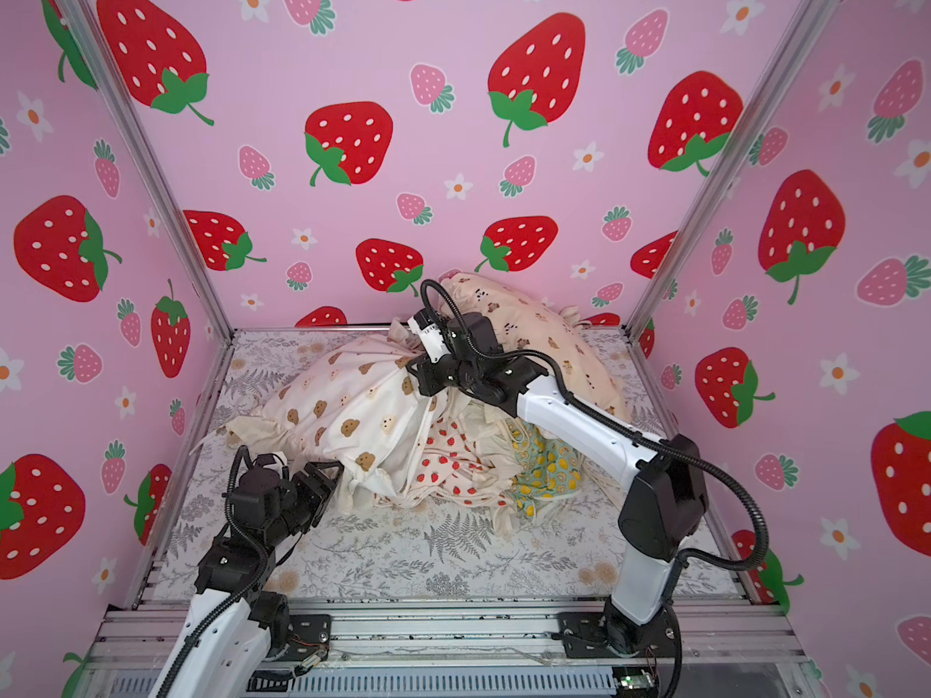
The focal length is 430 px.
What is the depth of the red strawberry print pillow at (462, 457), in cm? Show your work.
Opposite edges: (457, 504), (466, 410)
Real size ≈ 19.7 cm
Size in the image = √((466 − 457)² + (504 − 410)²) = 94 px
Distance = focal length × real size ÷ size in the image = 430 × 19.7 ÷ 94 = 90.1 cm
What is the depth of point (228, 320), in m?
1.252
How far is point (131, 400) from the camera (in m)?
0.852
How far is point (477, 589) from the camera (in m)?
0.813
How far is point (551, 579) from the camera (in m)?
0.822
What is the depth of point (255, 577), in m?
0.543
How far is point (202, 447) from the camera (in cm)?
100.7
